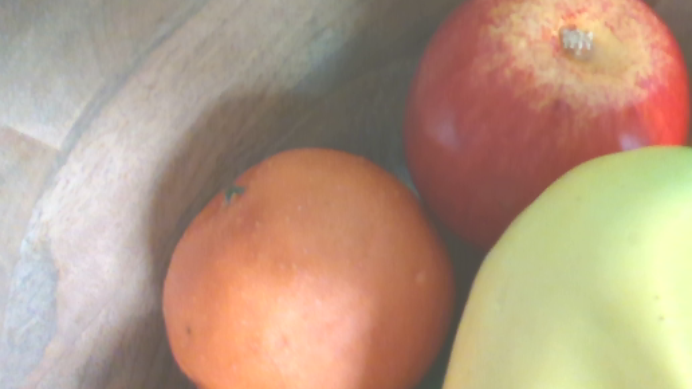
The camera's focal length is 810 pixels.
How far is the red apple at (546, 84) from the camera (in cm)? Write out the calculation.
True size ~ 7.6 cm
Edge pixels: (408, 159), (663, 22)
Size in pixels = sqrt((663 - 408)**2 + (159 - 22)**2) = 289 px
Depth = focal length * true size / size in pixels = 810 * 7.6 / 289 = 21.3 cm
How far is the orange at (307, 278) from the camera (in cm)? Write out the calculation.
True size ~ 7.2 cm
Edge pixels: (166, 278), (452, 278)
Size in pixels = 452 - 166 = 286 px
Depth = focal length * true size / size in pixels = 810 * 7.2 / 286 = 20.4 cm
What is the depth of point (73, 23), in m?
0.207
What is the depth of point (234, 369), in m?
0.192
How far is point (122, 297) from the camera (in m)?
0.232
